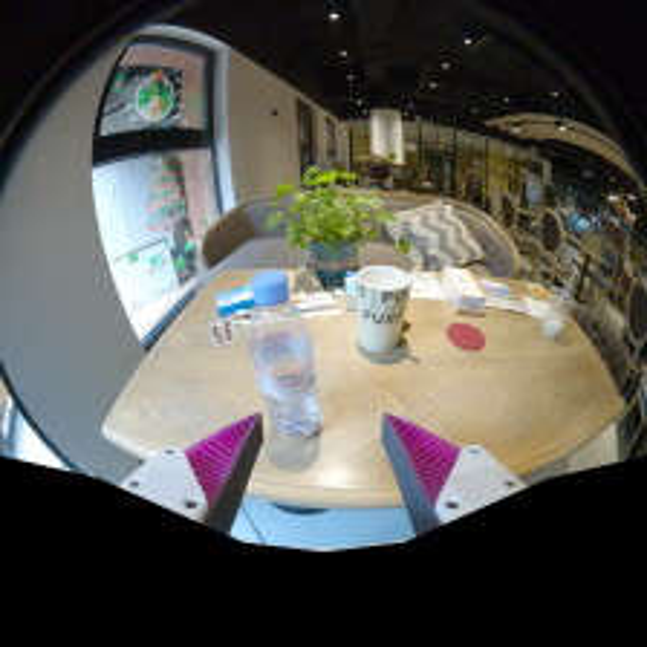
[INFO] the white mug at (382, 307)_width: 7.9 cm
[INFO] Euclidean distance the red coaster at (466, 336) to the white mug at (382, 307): 22.3 cm
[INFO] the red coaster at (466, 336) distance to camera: 45.9 cm
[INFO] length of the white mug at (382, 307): 15.2 cm
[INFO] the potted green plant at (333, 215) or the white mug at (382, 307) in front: the white mug
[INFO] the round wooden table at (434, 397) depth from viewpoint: 34.8 cm
